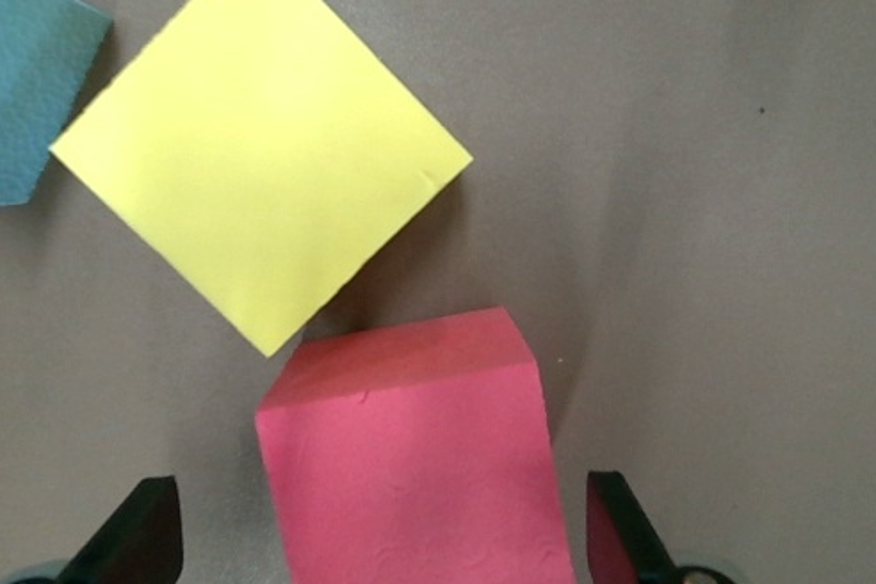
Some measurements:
Input: In image terms, which way, right or left, should the gripper shift to go from the yellow block at (257, 145) over to the pink-red block at (408, 451)?
(A) right (B) left
Output: (A) right
Input: If the yellow block at (257, 145) had been mistakenly moved to exactly where the pink-red block at (408, 451) is, which way would it need to go back in the image, right or left?
(A) right (B) left
Output: (B) left
